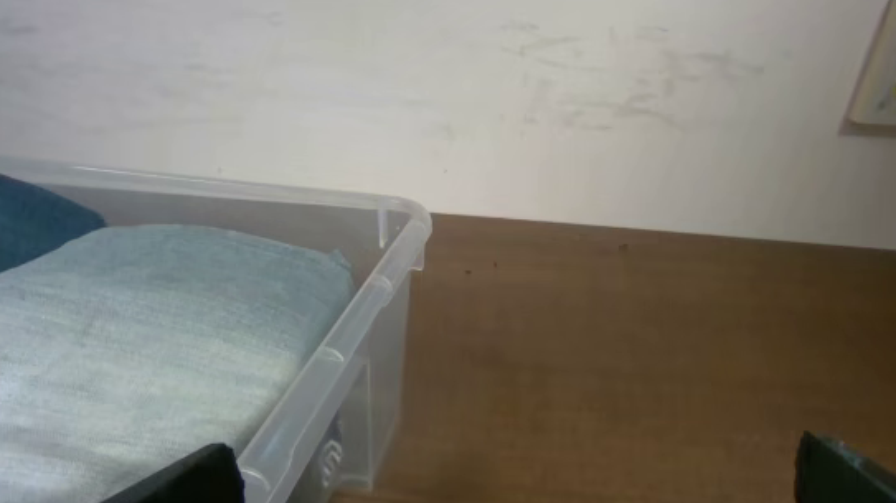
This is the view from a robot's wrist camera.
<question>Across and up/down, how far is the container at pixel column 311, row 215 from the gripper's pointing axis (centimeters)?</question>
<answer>The gripper should go 10.8 cm left and 2.4 cm down.</answer>
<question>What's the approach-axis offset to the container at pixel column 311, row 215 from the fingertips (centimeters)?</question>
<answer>I'd say 22.3 cm.</answer>
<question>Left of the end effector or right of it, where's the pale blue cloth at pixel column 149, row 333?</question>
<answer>My answer: left.</answer>
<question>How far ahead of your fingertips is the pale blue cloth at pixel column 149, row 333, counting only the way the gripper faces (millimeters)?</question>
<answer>About 115 mm, forward only.</answer>
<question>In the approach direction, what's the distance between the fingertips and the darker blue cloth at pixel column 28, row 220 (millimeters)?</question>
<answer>About 195 mm.</answer>
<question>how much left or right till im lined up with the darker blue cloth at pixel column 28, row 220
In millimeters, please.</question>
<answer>Best guess: 249 mm left.</answer>
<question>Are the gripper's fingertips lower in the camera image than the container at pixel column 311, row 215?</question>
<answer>Yes.</answer>
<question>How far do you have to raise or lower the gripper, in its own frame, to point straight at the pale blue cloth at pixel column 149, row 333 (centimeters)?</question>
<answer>It's 4.0 cm down in the gripper's frame.</answer>
